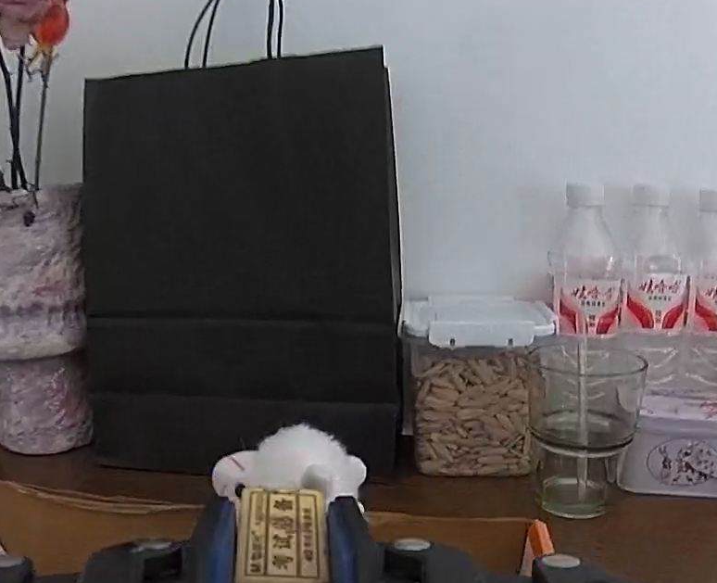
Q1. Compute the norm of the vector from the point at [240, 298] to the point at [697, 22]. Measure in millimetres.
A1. about 480 millimeters

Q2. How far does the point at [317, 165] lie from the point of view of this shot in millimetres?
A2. about 498 millimeters

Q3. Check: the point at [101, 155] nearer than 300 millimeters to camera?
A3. no

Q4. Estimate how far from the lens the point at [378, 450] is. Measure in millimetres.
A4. about 519 millimeters

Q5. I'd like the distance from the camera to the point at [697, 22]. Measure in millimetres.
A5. about 547 millimeters

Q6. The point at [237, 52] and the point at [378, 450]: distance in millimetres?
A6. about 370 millimeters

